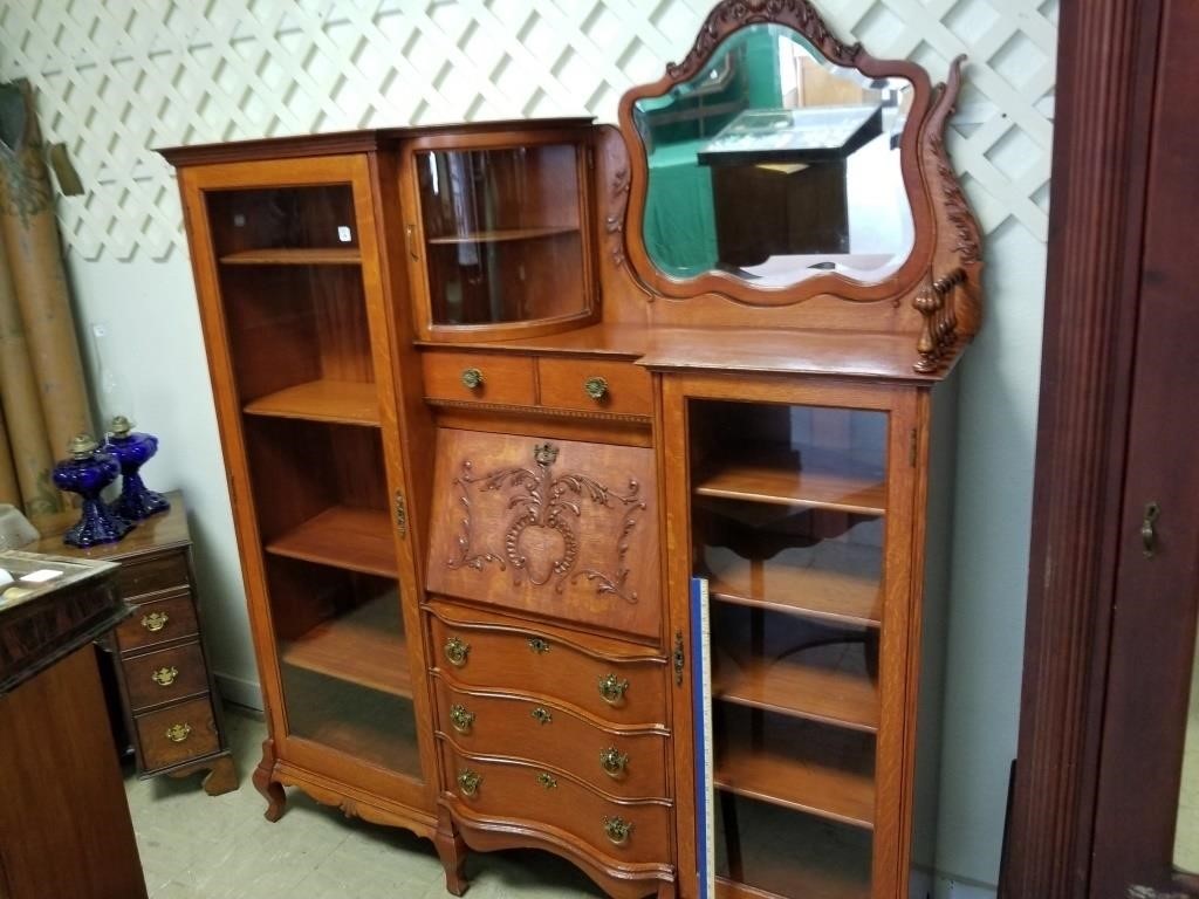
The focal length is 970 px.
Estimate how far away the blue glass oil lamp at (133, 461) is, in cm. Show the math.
Endpoints: (120, 415), (139, 522)
Actual span ≈ 26.0 cm
Span in pixels = √((139 - 120)² + (522 - 415)²) = 109 px
Depth = focal length × actual span / span in pixels = 970 × 26.0 / 109 = 231.4 cm
